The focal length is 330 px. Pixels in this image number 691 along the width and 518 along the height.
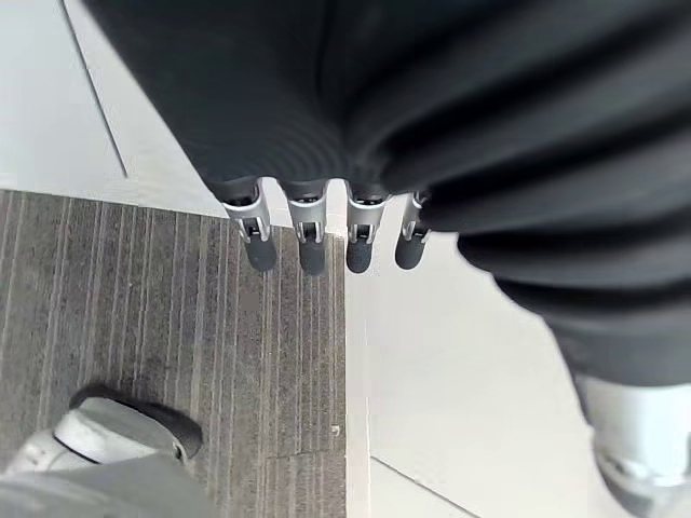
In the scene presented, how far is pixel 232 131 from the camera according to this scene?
0.237 ft

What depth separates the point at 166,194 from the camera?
0.499m

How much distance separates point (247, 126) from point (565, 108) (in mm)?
58

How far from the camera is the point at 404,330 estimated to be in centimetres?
49.6

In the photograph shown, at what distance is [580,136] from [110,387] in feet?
1.970

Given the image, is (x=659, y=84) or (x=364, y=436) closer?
(x=659, y=84)

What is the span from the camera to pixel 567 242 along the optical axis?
5.8cm

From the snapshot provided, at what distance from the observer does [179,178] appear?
463 mm

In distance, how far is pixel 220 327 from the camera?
21.41 inches

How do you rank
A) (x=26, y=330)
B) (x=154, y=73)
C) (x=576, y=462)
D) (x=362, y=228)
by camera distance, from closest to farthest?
(x=154, y=73) → (x=362, y=228) → (x=576, y=462) → (x=26, y=330)

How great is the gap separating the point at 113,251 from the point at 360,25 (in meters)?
0.582

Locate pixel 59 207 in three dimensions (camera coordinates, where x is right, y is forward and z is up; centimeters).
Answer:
(-43.0, 48.1, 8.5)

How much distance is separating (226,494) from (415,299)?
420 millimetres

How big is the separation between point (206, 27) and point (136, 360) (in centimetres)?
55.9

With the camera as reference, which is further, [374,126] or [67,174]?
[67,174]

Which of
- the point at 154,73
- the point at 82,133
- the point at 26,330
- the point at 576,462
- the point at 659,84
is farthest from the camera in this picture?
the point at 26,330

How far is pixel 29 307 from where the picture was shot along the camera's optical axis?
1.466 ft

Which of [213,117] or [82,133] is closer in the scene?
[213,117]

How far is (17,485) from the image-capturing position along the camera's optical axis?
197mm

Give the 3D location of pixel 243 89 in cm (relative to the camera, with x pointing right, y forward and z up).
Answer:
(-2.0, 6.1, 3.3)

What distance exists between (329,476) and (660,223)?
0.653 m

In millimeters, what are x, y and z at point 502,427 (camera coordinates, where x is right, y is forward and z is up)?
(147, 322, -159)

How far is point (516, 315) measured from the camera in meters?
0.318
